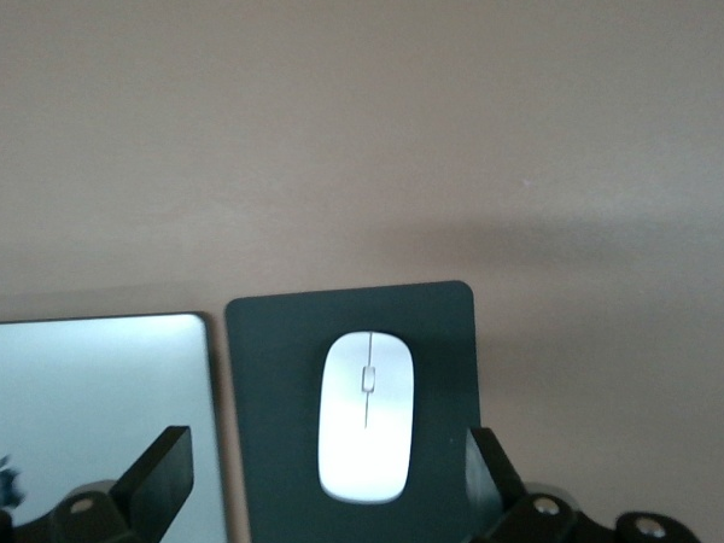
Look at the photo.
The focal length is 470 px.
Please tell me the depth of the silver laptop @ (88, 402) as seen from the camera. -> Around 306 mm.
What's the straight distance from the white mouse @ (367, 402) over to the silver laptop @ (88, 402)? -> The distance is about 185 mm.
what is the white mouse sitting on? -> a dark mouse pad
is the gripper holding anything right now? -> no, its jaws are open with nothing gripped between them.
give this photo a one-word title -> workspace
